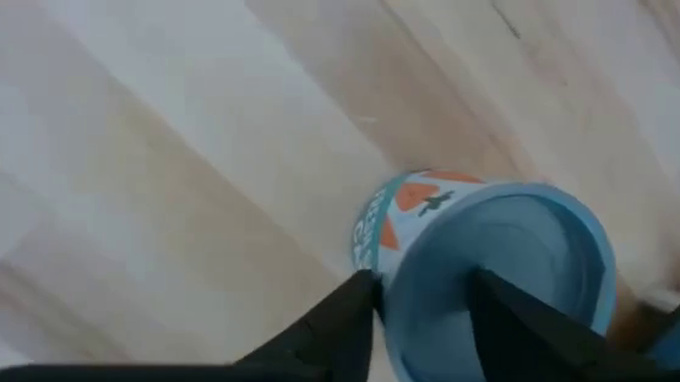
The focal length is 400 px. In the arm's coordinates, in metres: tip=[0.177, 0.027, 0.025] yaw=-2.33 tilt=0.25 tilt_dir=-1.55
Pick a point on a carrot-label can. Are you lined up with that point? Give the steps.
Carrot-label can: at (518, 249)
Where the gripper would land: (424, 287)
Error right in the image ≈ 0.022 m
Error up in the image ≈ 0.011 m
Image right, in the arm's axes = (cos(yaw), sin(yaw)) = (cos(-2.33), sin(-2.33)) = (-0.688, -0.725)
Image up, in the arm's axes = (-sin(yaw), cos(yaw)) = (0.725, -0.688)
Move = error right · image right + error up · image up = 0.022 · (-0.688, -0.725) + 0.011 · (0.725, -0.688) = (-0.007, -0.024) m
New position = tip + move = (0.177, 0.027) + (-0.007, -0.024) = (0.170, 0.003) m
Length of the move = √((-0.007)² + (-0.024)²) = 0.025 m
Lined up (within 0.02 m)? 0.025 ≥ 0.02, so no
